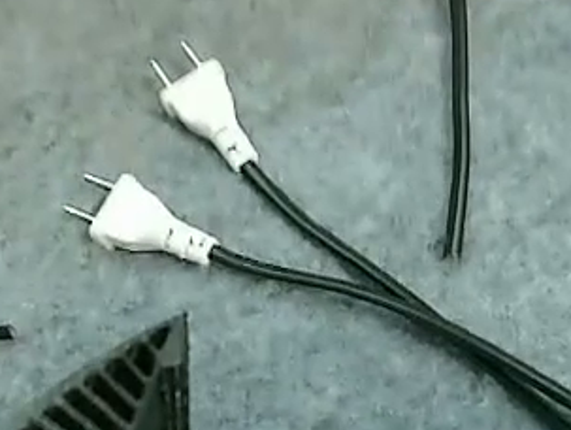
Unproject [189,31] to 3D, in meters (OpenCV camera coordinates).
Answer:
(-0.035, -0.068, 0.312)

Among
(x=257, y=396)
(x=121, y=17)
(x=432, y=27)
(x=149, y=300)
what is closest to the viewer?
(x=257, y=396)

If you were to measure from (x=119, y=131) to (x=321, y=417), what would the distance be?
126 millimetres

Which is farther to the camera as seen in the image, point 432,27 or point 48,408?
point 432,27

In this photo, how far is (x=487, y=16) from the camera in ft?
0.944

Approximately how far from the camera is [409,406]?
0.751 feet

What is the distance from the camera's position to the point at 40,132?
302mm

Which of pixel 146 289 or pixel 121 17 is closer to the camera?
pixel 146 289

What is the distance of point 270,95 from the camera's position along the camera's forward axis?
0.949ft

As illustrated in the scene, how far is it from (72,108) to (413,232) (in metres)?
0.133

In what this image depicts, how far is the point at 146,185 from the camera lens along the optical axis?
0.922 ft

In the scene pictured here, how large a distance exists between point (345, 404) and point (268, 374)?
23 mm

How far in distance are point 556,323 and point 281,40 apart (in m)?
0.135

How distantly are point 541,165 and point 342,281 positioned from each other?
2.74 inches

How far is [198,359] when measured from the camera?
24.6 centimetres

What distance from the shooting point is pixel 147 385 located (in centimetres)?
11.2

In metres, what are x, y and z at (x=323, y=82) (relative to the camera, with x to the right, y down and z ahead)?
(0.013, -0.045, 0.288)

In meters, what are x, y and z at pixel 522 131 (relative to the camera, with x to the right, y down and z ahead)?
(0.072, -0.025, 0.263)

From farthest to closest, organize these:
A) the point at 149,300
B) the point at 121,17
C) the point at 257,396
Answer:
1. the point at 121,17
2. the point at 149,300
3. the point at 257,396

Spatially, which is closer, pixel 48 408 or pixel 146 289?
pixel 48 408

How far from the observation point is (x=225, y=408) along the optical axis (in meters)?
0.238

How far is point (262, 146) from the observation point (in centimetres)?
28.0
